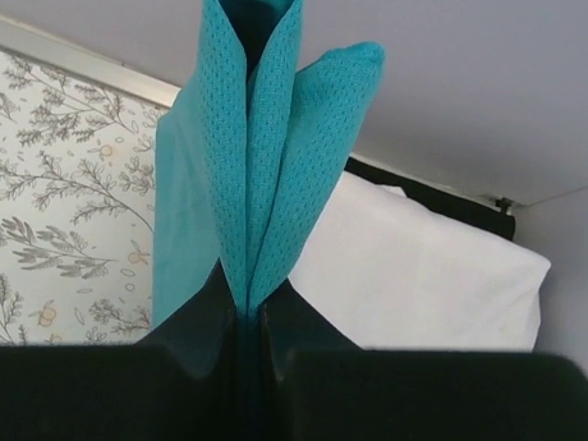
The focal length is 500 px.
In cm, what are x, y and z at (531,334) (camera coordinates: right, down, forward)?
(18.3, 8.8, 40.7)

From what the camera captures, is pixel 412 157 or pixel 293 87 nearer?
pixel 293 87

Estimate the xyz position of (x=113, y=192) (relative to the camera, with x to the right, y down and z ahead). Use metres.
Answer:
(-0.144, -0.022, 0.389)

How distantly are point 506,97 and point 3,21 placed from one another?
39.8 cm

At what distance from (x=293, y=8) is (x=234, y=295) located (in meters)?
0.060

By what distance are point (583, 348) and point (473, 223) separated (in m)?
0.134

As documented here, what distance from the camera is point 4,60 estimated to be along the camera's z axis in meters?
0.383

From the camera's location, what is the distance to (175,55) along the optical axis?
1.282 feet

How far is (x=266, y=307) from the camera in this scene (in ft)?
0.320

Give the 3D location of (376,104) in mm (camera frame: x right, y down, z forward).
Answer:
(64, -90, 391)

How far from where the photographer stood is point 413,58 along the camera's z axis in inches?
12.83

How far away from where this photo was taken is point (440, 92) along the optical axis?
35.7 cm

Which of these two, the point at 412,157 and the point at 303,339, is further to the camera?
the point at 412,157

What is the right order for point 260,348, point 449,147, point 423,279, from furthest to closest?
point 449,147 > point 423,279 > point 260,348

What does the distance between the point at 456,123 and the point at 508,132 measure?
0.037 meters

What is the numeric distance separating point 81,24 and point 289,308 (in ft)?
1.228

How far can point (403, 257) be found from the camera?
0.366m

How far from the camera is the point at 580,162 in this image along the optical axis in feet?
1.312

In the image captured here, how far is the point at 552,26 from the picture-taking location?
0.894 feet

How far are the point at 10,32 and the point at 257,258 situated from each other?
0.400 metres

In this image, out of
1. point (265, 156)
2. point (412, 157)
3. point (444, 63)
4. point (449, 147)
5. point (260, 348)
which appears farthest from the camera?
point (412, 157)

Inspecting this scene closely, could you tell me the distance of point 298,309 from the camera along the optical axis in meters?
0.097
